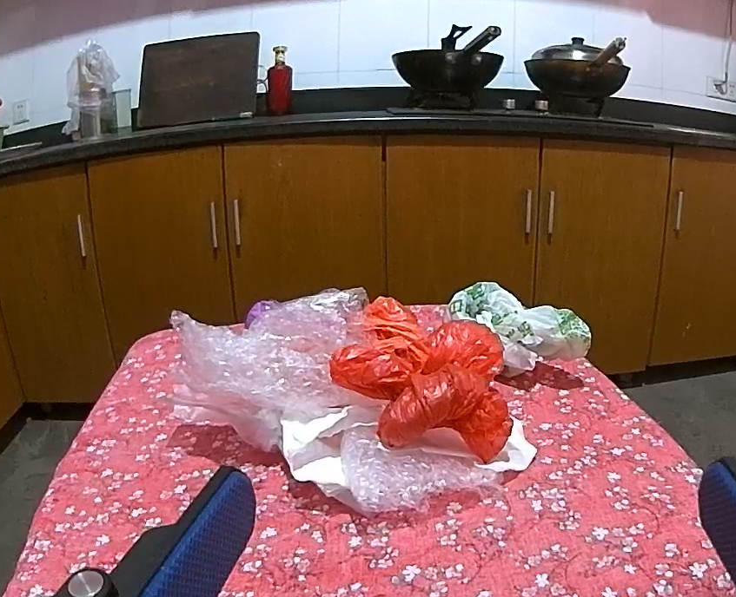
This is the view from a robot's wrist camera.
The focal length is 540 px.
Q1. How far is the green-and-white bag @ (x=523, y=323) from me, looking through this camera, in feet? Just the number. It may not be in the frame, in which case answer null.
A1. 1.7

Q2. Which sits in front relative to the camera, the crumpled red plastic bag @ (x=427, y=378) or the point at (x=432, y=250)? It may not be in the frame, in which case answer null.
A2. crumpled red plastic bag @ (x=427, y=378)

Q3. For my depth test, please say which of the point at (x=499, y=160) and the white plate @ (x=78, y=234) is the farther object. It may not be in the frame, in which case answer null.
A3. null

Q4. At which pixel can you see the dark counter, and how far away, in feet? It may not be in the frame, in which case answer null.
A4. (x=480, y=124), 4.0 feet

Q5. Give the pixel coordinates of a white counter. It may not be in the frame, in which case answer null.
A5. null

